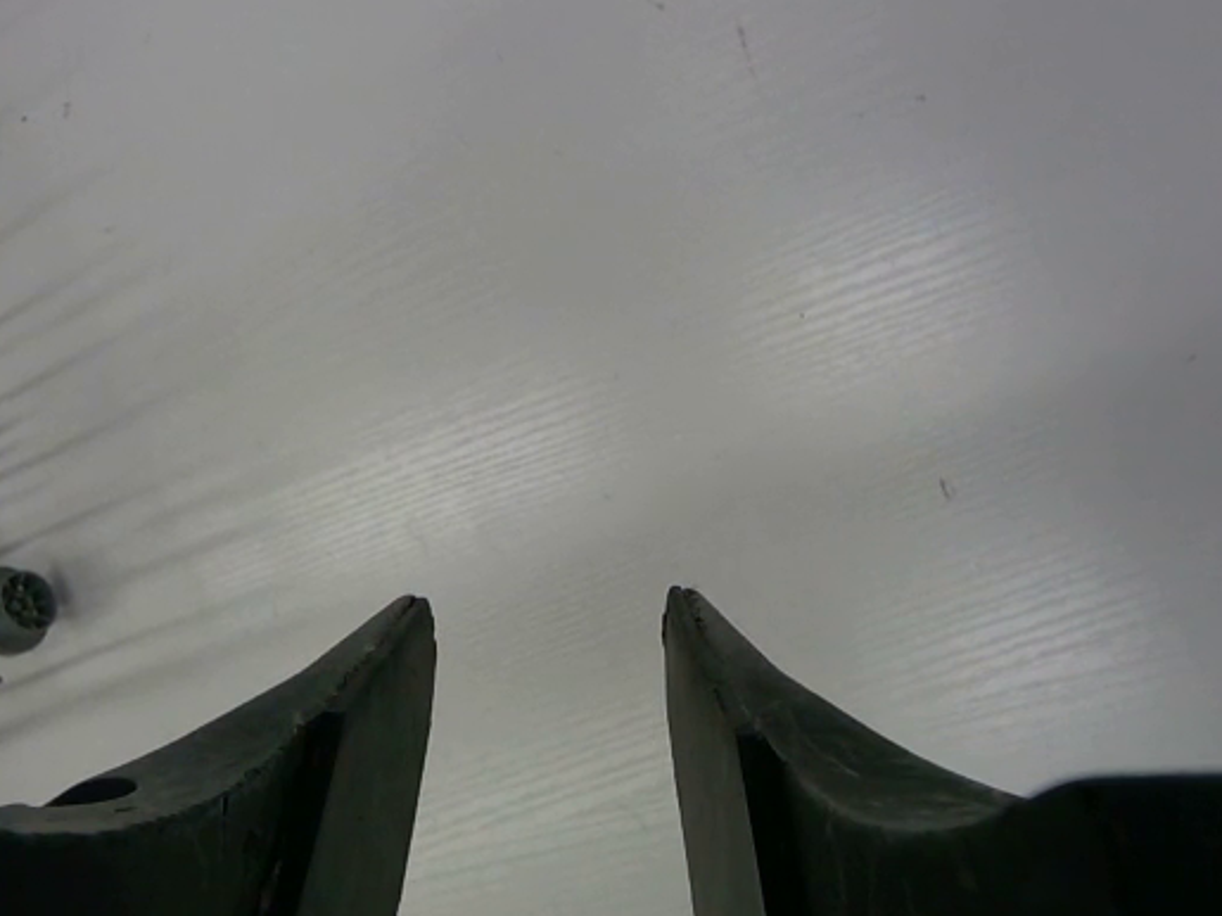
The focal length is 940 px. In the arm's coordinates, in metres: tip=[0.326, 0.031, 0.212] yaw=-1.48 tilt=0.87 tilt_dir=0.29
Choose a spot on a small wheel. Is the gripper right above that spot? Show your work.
Small wheel: pixel (10, 608)
Spot straight below the gripper: (689, 528)
Offset right in the picture ≈ -0.257 m
Offset up in the picture ≈ -0.029 m
Picture right, in the arm's axes = (cos(yaw), sin(yaw)) = (cos(-1.48), sin(-1.48)) = (0.091, -0.996)
Picture up, in the arm's axes = (-sin(yaw), cos(yaw)) = (0.996, 0.091)
Move = offset right · picture right + offset up · picture up = -0.257 · (0.091, -0.996) + (-0.029) · (0.996, 0.091) = (-0.052, 0.253) m
New position = tip + move = (0.326, 0.031) + (-0.052, 0.253) = (0.274, 0.284) m
Distance to move = √((-0.052)² + 0.253²) = 0.258 m
Lined up (within 0.02 m)? 0.258 ≥ 0.02, so no
